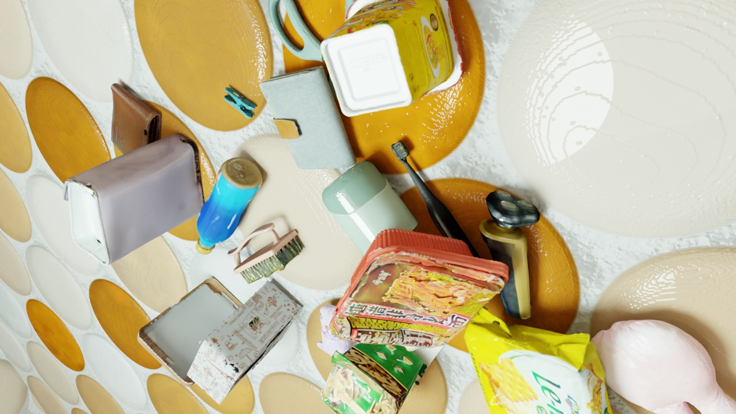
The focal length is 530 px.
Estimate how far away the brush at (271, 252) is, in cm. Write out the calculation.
Edge pixels: (234, 268), (299, 238)
True size across the view ≈ 11.6 cm
Size in pixels = sqrt((299 - 234)^2 + (268 - 238)^2) = 72 px
Distance = focal length * true size / size in pixels = 530 * 11.6 / 72 = 85.4 cm
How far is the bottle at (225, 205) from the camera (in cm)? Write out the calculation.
Edge pixels: (248, 159), (202, 253)
True size across the view ≈ 16.9 cm
Size in pixels = sqrt((248 - 202)^2 + (253 - 159)^2) = 105 px
Distance = focal length * true size / size in pixels = 530 * 16.9 / 105 = 85.3 cm
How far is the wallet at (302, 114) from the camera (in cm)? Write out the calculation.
Edge pixels: (293, 72), (328, 168)
True size across the view ≈ 13.2 cm
Size in pixels = sqrt((328 - 293)^2 + (168 - 72)^2) = 102 px
Distance = focal length * true size / size in pixels = 530 * 13.2 / 102 = 68.6 cm
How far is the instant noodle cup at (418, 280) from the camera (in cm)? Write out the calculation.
Edge pixels: (347, 288), (503, 287)
True size across the view ≈ 18.3 cm
Size in pixels = sqrt((503 - 347)^2 + (288 - 287)^2) = 156 px
Distance = focal length * true size / size in pixels = 530 * 18.3 / 156 = 62.2 cm
